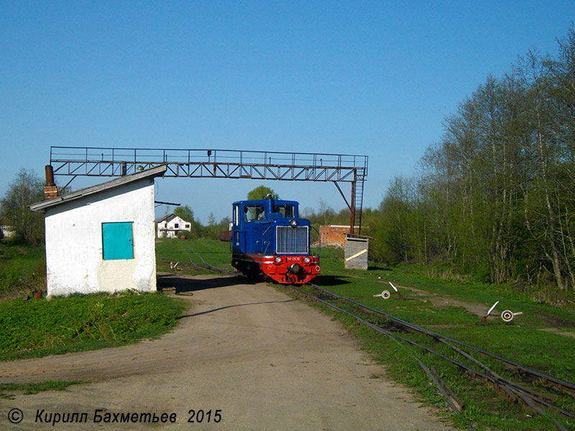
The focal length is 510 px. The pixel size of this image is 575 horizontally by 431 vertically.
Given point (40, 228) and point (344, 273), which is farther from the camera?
point (40, 228)

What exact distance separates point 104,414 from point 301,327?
6968mm

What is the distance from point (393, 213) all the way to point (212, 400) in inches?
1499

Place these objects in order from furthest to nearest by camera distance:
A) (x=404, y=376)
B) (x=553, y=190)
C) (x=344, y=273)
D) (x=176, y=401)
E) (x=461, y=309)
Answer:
(x=344, y=273)
(x=553, y=190)
(x=461, y=309)
(x=404, y=376)
(x=176, y=401)

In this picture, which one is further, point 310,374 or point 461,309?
point 461,309

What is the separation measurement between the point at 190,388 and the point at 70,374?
2.36 m

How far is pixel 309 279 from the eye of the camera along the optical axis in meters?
20.9

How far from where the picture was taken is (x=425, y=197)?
40125mm

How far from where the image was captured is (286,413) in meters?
6.33

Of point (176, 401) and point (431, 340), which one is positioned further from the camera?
point (431, 340)

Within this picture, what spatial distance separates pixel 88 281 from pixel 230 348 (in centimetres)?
889

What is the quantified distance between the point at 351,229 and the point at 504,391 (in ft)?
96.4

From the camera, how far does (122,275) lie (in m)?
17.5

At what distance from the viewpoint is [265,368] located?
28.7 feet

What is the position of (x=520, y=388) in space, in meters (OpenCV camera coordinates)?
(3.18, 2.36, 6.92)

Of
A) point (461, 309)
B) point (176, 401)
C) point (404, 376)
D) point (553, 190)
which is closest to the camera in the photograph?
point (176, 401)

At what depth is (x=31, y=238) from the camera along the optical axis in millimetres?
54969

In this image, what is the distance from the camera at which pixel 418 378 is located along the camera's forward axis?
776 cm

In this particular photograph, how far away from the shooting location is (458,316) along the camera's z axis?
14.4 metres

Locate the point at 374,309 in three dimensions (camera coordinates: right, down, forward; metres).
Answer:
(2.48, 2.71, 14.53)

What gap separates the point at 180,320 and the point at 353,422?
8.35m

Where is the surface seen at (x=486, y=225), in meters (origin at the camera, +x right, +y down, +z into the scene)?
(11.30, 0.59, 28.80)

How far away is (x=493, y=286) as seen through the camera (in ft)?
87.8
